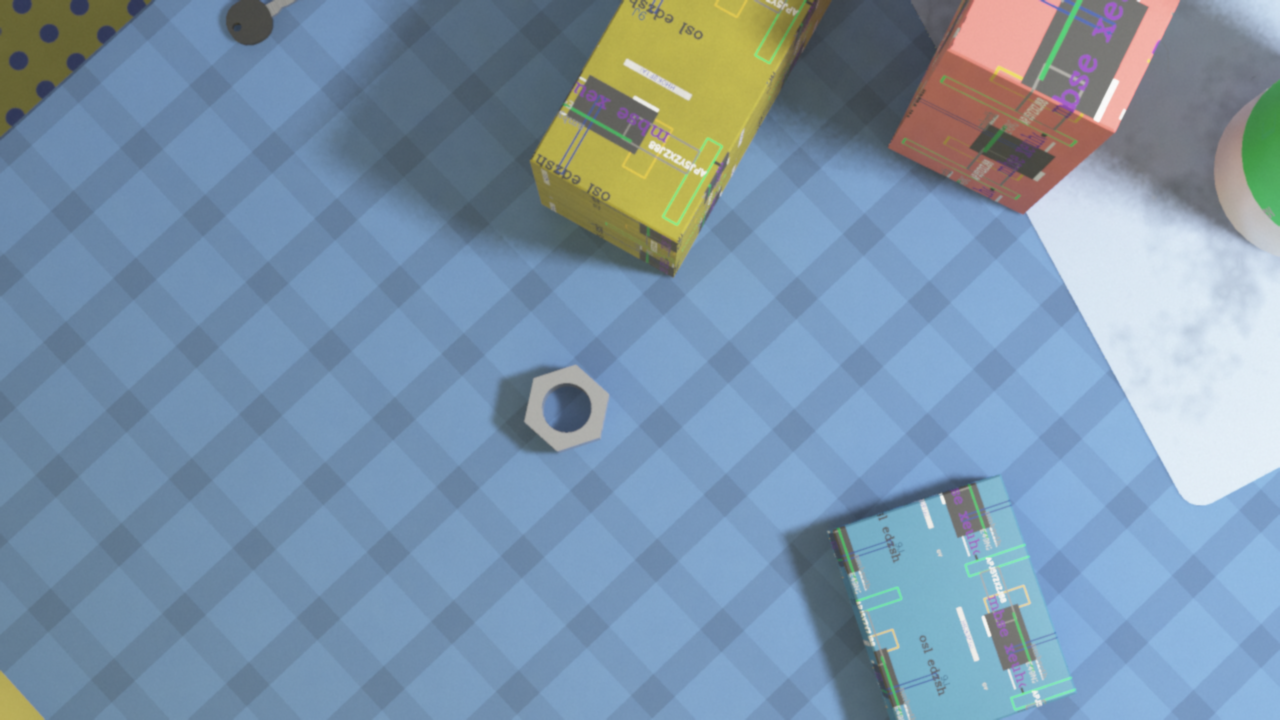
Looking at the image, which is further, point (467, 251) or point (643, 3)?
point (467, 251)

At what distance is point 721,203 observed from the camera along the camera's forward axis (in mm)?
868

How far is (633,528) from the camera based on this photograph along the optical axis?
854 mm

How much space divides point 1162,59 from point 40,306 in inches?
19.42

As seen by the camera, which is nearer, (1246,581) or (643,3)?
(643,3)

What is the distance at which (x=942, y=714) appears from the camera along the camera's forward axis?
81.9 centimetres

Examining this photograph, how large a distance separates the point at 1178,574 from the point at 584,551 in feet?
0.822

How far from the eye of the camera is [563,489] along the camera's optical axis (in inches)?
33.70

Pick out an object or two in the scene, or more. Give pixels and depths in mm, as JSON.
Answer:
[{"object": "key", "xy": [254, 19], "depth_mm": 872}, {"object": "box", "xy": [952, 607], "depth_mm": 823}]

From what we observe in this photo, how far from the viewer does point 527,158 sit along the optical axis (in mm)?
870

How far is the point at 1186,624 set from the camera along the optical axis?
850 millimetres

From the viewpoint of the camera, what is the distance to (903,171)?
0.869 metres

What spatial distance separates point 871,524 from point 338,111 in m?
0.288

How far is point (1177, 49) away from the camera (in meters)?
0.874

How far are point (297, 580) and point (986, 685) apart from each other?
0.948ft

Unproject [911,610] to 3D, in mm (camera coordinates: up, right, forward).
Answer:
(-102, 110, 823)

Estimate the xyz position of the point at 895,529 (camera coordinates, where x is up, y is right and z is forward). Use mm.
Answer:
(-69, 104, 826)
